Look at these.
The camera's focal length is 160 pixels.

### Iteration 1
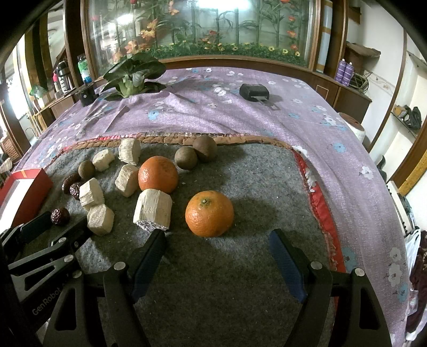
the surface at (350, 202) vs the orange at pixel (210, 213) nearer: the orange at pixel (210, 213)

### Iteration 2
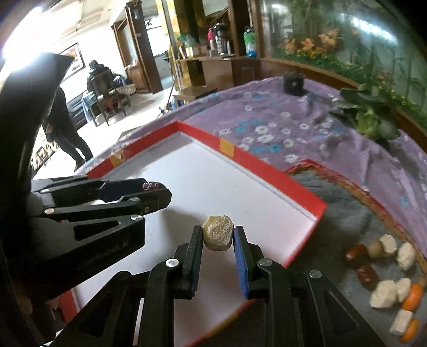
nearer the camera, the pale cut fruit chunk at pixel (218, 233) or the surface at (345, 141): the pale cut fruit chunk at pixel (218, 233)
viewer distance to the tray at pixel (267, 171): 16.8 centimetres
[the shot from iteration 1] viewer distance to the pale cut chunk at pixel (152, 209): 10.6 centimetres

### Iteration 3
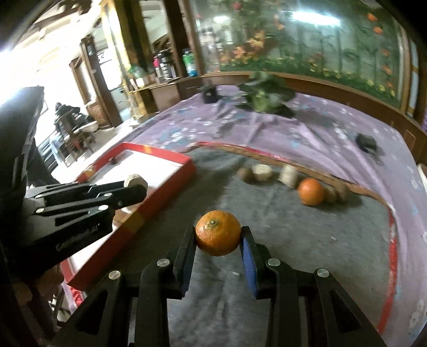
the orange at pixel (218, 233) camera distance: 10.5 centimetres

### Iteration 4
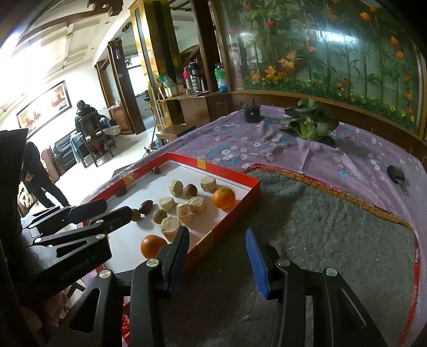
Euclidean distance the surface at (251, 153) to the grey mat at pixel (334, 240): 26.6 centimetres
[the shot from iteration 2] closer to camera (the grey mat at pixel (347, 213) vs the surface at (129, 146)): the grey mat at pixel (347, 213)
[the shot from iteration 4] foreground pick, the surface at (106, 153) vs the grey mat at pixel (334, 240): the grey mat at pixel (334, 240)
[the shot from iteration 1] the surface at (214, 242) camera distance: 11.6 centimetres
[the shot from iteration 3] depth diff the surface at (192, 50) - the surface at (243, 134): 74.6 centimetres
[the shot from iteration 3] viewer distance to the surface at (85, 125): 220.6 centimetres
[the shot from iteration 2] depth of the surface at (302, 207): 14.7 centimetres
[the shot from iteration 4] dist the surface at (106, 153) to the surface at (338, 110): 377.1 centimetres
